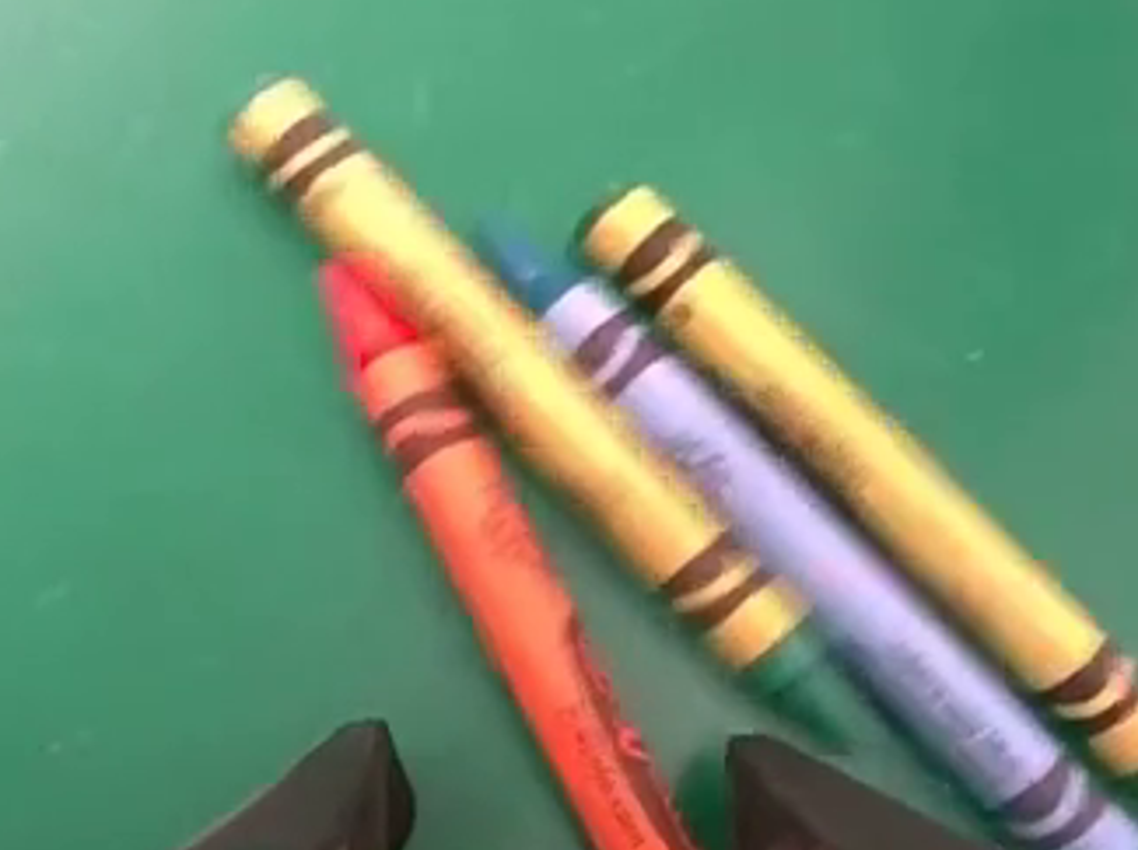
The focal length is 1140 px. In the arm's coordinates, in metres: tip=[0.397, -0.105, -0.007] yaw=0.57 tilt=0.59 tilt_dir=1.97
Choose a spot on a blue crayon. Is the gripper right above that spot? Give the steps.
Blue crayon: pixel (831, 592)
Where the gripper would land: (559, 781)
Offset right in the image ≈ 0.024 m
Offset up in the image ≈ 0.017 m
Image right, in the arm's axes = (cos(yaw), sin(yaw)) = (cos(0.57), sin(0.57)) = (0.842, 0.540)
Image up, in the arm's axes = (-sin(yaw), cos(yaw)) = (-0.540, 0.842)
Move = offset right × image right + offset up × image up = 0.024 × (0.842, 0.540) + 0.017 × (-0.540, 0.842) = (0.011, 0.027) m
New position = tip + move = (0.397, -0.105) + (0.011, 0.027) = (0.408, -0.078) m
Distance to move = √(0.011² + 0.027²) = 0.029 m
Lined up (within 0.02 m)? 0.029 ≥ 0.02, so no
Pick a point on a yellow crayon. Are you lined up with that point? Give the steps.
Yellow crayon: pixel (516, 386)
Where the gripper would land: (559, 781)
Offset right in the image ≈ -0.005 m
Offset up in the image ≈ 0.037 m
Image right, in the arm's axes = (cos(yaw), sin(yaw)) = (cos(0.57), sin(0.57)) = (0.842, 0.540)
Image up, in the arm's axes = (-sin(yaw), cos(yaw)) = (-0.540, 0.842)
Move = offset right × image right + offset up × image up = -0.005 × (0.842, 0.540) + 0.037 × (-0.540, 0.842) = (-0.024, 0.028) m
New position = tip + move = (0.397, -0.105) + (-0.024, 0.028) = (0.373, -0.077) m
Distance to move = √((-0.024)² + 0.028²) = 0.037 m
Lined up (within 0.02 m)? 0.037 ≥ 0.02, so no
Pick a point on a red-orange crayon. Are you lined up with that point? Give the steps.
Red-orange crayon: pixel (547, 659)
Where the gripper would land: (559, 781)
Offset right in the image ≈ -0.003 m
Offset up in the image ≈ 0.010 m
Image right, in the arm's axes = (cos(yaw), sin(yaw)) = (cos(0.57), sin(0.57)) = (0.842, 0.540)
Image up, in the arm's axes = (-sin(yaw), cos(yaw)) = (-0.540, 0.842)
Move = offset right × image right + offset up × image up = -0.003 × (0.842, 0.540) + 0.010 × (-0.540, 0.842) = (-0.008, 0.007) m
New position = tip + move = (0.397, -0.105) + (-0.008, 0.007) = (0.389, -0.098) m
Distance to move = √((-0.008)² + 0.007²) = 0.011 m
Lined up (within 0.02 m)? 0.011 < 0.02, so yes
